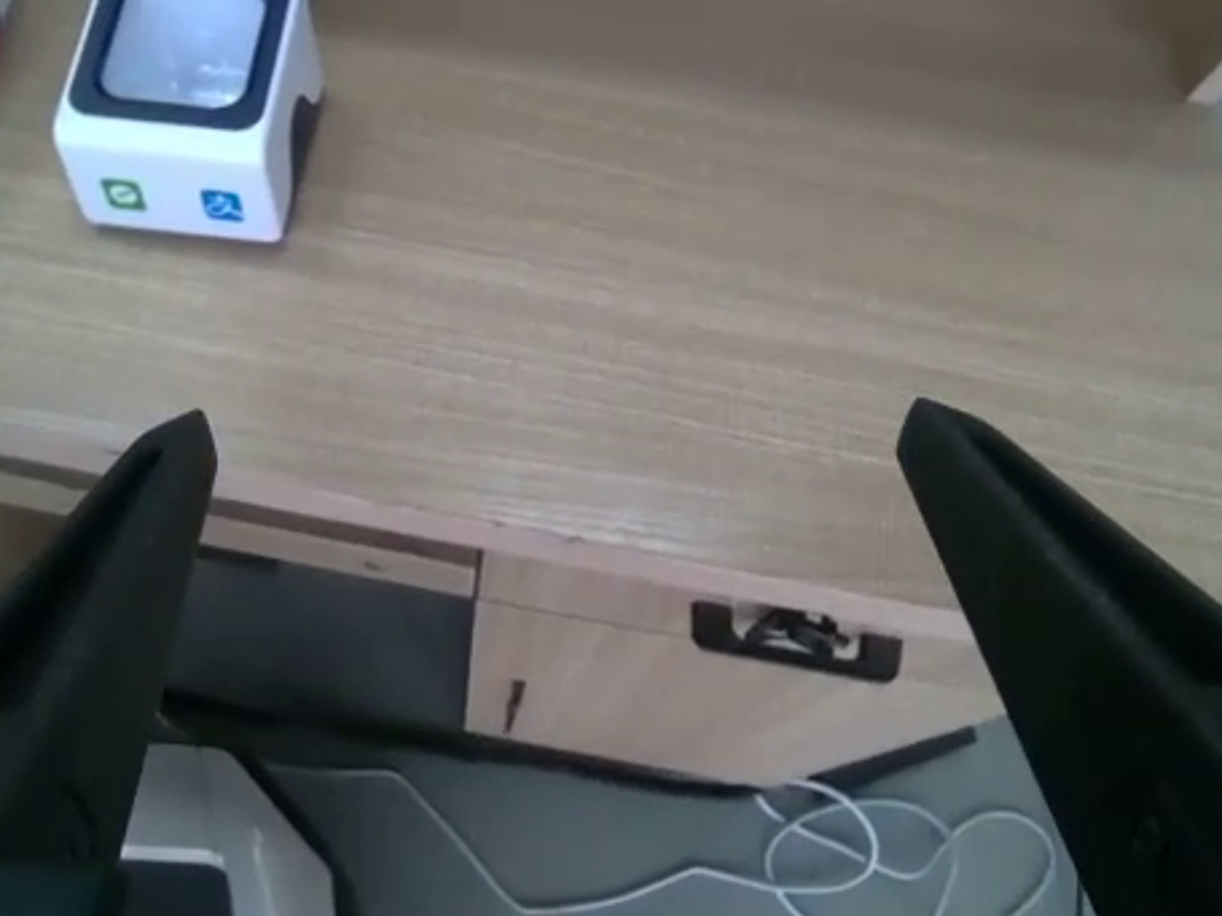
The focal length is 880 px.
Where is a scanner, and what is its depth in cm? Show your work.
Location: (186, 108)
Edge pixels: (62, 100), (316, 125)
Size in pixels = sqrt((316 - 62)^2 + (125 - 100)^2) = 255 px
Real size ≈ 11.4 cm
Depth = focal length * real size / size in pixels = 880 * 11.4 / 255 = 39.3 cm
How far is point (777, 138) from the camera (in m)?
0.473
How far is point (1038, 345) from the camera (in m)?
0.435
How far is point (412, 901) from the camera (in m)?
1.090
